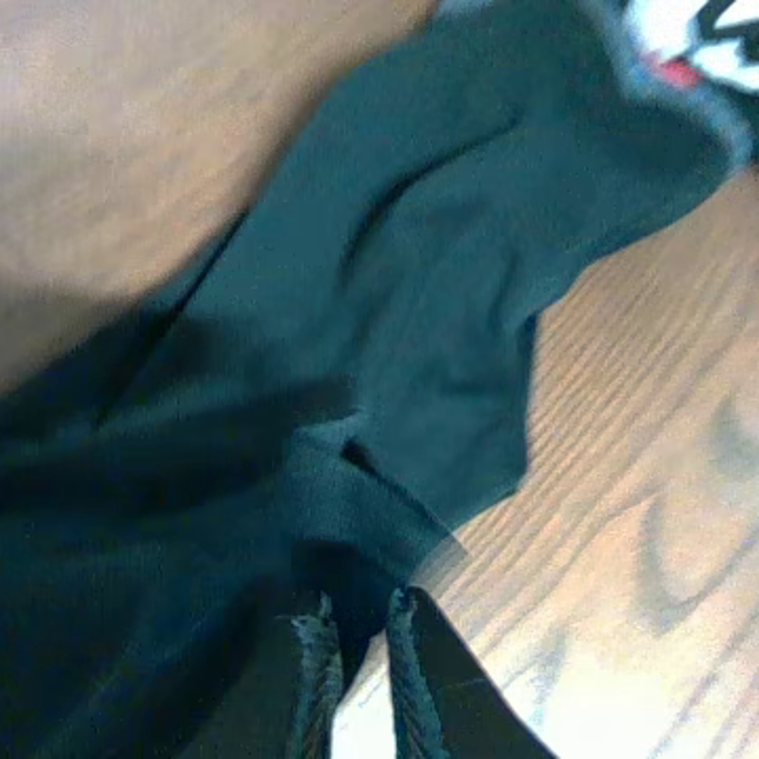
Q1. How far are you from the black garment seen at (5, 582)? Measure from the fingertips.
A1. 0.200 m

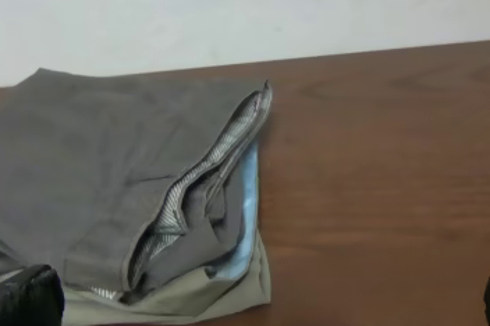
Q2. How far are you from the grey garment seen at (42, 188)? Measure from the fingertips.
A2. 0.262 m

